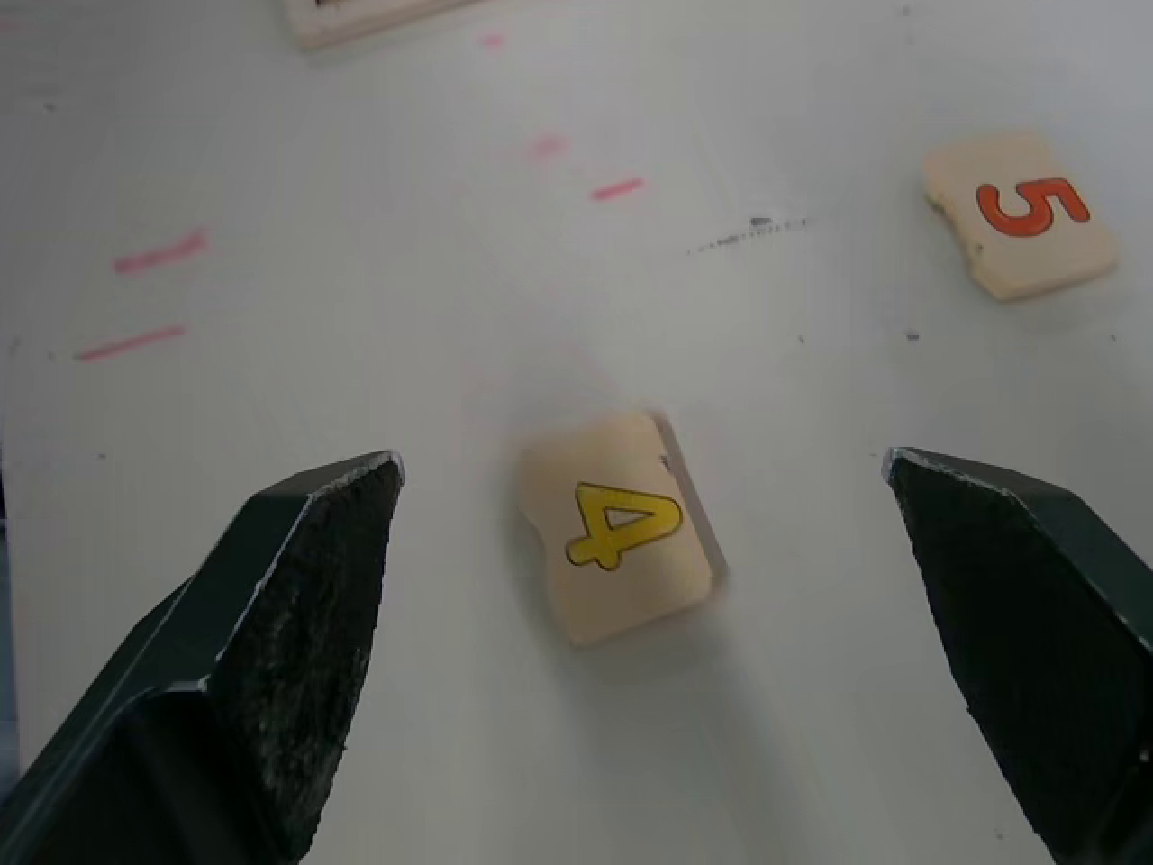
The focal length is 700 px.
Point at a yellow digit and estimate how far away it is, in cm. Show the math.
Pixel: (658, 514)
Edges: (618, 566), (631, 490)
Apparent size = √((631 − 618)² + (566 − 490)²) = 77 px
True size ≈ 1.4 cm
Distance = focal length × true size / apparent size = 700 × 1.4 / 77 = 12.7 cm
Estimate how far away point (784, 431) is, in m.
0.130
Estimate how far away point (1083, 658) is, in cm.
6.4
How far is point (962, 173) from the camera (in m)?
0.146
